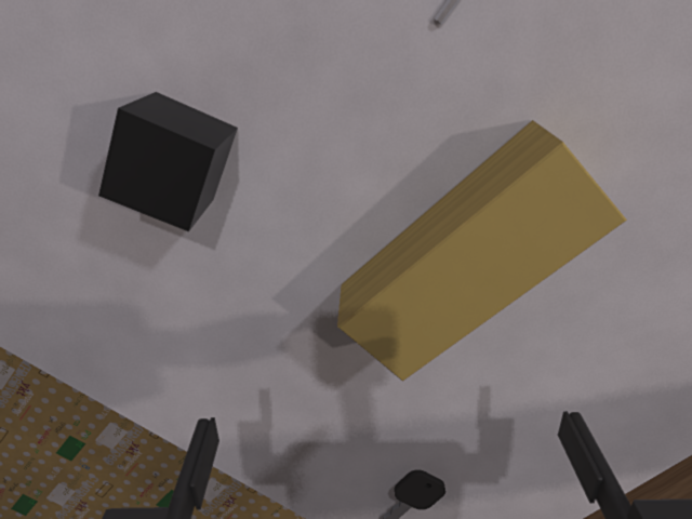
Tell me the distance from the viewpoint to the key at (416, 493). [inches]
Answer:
11.0 inches
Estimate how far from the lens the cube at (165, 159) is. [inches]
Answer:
6.5 inches
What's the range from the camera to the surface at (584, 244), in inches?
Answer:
6.8 inches
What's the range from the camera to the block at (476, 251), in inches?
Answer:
6.9 inches
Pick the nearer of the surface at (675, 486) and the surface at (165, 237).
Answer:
the surface at (165, 237)
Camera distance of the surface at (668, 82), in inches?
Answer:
7.1 inches
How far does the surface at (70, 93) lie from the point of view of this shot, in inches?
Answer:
7.5 inches
